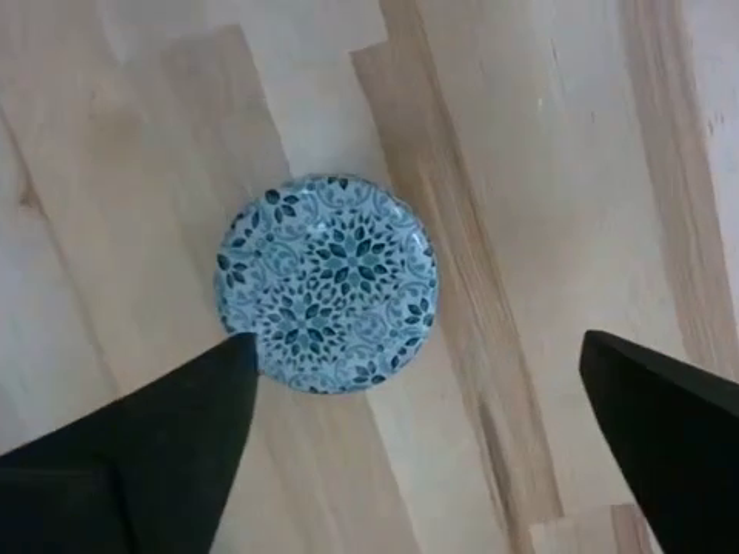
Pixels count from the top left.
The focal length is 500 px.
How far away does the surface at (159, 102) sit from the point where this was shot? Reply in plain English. The surface at (159, 102) sits about 16.6 cm away.
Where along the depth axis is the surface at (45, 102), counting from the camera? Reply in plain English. 16.9 cm, roughly.
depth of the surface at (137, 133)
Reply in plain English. Its depth is about 16.9 cm.
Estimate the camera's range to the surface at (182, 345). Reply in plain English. The depth is 18.6 cm.
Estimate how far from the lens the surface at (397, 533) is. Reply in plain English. Close to 19.8 cm.
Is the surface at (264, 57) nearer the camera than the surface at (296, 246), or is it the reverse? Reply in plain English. The surface at (296, 246) is nearer.
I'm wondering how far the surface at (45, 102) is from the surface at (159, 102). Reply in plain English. About 3.9 cm apart.
